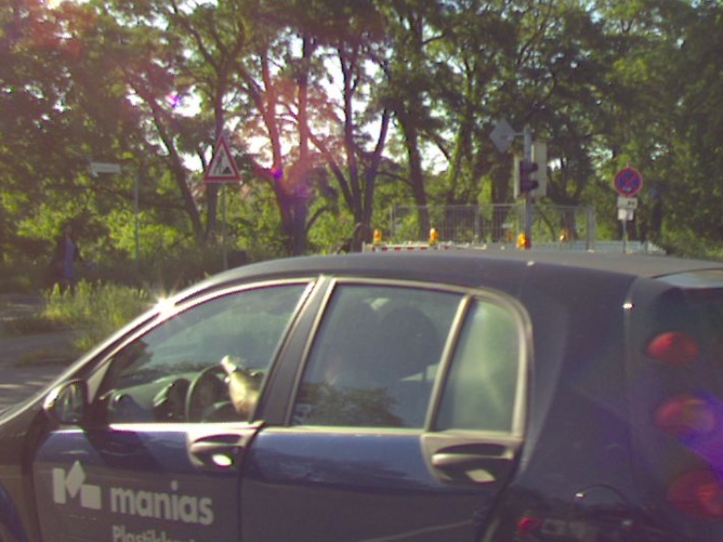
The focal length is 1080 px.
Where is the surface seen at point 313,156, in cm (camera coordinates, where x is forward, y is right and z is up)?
(4238, -187, 439)

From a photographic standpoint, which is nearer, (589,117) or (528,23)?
(589,117)

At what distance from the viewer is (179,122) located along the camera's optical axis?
3878 centimetres

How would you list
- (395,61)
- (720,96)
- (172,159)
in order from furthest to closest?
1. (395,61)
2. (172,159)
3. (720,96)

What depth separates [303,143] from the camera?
39.0 meters

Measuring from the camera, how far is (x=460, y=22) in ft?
133

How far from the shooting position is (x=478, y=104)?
46.0 m

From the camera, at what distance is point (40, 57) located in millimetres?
29495

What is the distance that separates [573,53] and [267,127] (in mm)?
11860

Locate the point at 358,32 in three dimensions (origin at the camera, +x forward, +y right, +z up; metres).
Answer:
(35.41, -0.05, 7.64)

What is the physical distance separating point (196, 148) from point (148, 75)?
2.92 m

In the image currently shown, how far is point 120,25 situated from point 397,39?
1126 cm

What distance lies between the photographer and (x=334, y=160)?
4460 cm

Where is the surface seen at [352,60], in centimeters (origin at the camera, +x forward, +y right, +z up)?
(4212, -31, 804)

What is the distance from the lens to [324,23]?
3458cm

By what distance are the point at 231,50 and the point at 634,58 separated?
1754cm

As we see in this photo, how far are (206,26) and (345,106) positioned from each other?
6.14 meters

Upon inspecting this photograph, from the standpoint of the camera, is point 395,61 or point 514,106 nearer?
point 514,106

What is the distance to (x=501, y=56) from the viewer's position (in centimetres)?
4003

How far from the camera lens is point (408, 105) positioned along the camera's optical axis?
3980 cm

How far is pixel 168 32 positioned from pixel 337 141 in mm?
8722

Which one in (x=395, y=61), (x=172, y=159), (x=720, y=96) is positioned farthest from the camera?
(x=395, y=61)

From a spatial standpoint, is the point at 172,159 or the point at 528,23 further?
the point at 528,23
